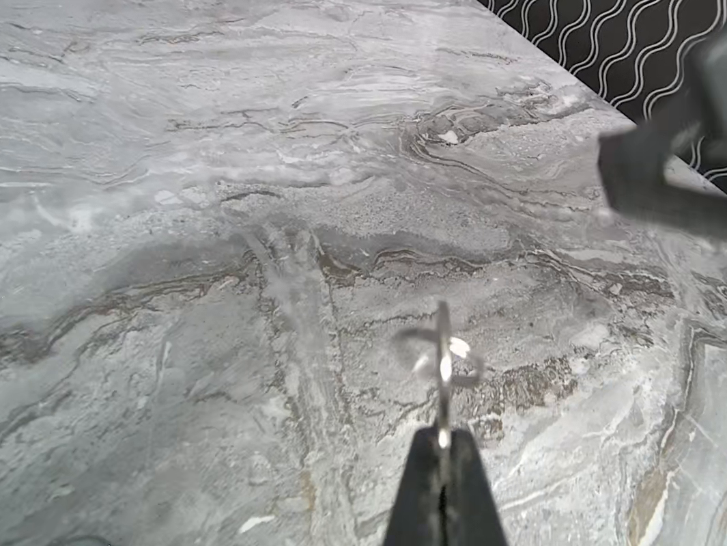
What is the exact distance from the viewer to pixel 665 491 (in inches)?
10.88

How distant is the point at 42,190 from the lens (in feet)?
1.05

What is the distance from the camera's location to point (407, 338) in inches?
12.06

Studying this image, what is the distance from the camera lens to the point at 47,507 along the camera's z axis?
0.769 feet

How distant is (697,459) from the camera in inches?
11.49

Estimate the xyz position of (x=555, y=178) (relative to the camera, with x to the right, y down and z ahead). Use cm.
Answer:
(19.7, -9.1, 43.6)

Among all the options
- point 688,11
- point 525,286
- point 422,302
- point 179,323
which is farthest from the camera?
point 688,11

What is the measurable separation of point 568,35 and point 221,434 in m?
0.66

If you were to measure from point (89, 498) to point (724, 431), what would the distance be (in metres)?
0.38

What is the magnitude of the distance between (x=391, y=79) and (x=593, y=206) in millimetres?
247

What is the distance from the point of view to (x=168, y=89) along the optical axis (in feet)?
1.29

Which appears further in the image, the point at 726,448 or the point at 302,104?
the point at 302,104

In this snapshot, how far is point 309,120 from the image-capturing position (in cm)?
40.8

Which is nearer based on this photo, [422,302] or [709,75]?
[709,75]

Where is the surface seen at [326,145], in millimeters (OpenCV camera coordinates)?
(-30, -103, 394)

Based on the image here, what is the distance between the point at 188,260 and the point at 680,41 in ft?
1.97

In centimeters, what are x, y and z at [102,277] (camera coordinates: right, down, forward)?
(-14.3, -0.1, 29.4)

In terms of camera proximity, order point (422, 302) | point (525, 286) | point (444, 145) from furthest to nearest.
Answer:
point (444, 145)
point (525, 286)
point (422, 302)

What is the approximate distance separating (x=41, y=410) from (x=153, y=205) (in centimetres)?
12.5

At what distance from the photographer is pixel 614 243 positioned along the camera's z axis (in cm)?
39.8

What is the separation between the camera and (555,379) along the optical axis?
307mm

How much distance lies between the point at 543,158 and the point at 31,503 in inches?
17.11

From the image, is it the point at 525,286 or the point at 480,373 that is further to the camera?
the point at 525,286
